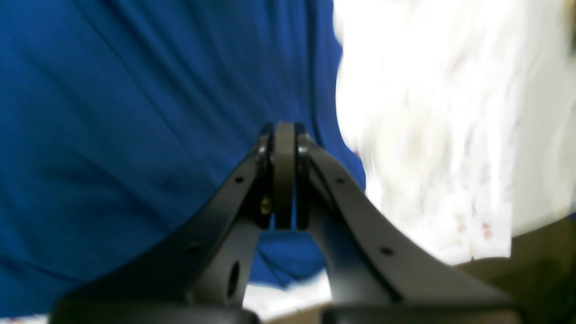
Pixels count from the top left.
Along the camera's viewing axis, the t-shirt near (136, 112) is 6.4 in out.
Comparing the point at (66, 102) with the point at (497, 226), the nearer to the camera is the point at (66, 102).
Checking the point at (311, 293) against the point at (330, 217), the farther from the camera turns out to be the point at (311, 293).
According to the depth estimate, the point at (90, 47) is 5.9 in from the camera.
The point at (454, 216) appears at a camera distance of 9.0 in.
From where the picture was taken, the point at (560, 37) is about 8.3 in away.
